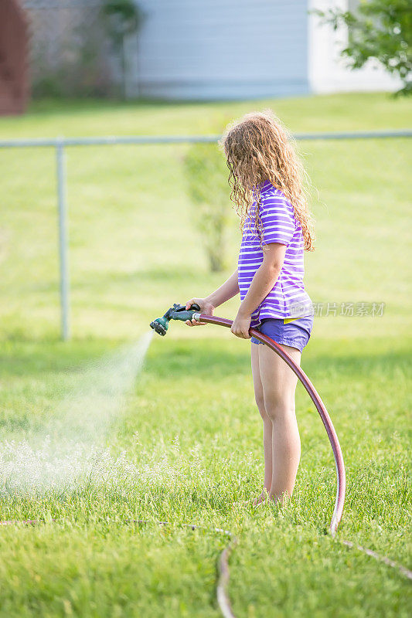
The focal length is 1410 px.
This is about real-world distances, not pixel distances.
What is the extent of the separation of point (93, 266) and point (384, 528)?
14.3 m

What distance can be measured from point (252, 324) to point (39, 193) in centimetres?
1882

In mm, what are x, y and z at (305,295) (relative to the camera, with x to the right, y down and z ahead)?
(392, -53, 5555)

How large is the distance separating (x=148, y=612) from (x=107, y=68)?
1396 inches

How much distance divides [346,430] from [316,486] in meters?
1.81

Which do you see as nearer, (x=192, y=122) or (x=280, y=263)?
(x=280, y=263)

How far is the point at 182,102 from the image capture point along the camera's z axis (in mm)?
35906

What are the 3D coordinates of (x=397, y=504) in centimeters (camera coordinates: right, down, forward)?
(79, 80, 582)

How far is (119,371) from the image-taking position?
38.6ft

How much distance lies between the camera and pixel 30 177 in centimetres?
2514

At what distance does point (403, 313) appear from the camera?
15.1 m

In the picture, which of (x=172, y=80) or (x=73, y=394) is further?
(x=172, y=80)

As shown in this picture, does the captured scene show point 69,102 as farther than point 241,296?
Yes

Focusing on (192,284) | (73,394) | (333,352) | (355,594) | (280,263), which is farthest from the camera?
(192,284)

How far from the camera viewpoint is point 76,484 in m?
6.20

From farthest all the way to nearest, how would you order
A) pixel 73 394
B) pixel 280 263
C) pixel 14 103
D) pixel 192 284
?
pixel 14 103 > pixel 192 284 > pixel 73 394 > pixel 280 263

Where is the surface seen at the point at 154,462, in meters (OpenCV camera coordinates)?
(-0.24, 0.73, 6.69)

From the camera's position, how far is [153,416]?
8406mm

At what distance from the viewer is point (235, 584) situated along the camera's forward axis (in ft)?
14.2

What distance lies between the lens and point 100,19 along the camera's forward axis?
3731cm

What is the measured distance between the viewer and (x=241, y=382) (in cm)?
1021

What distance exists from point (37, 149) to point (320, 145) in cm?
621

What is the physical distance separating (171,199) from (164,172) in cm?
146
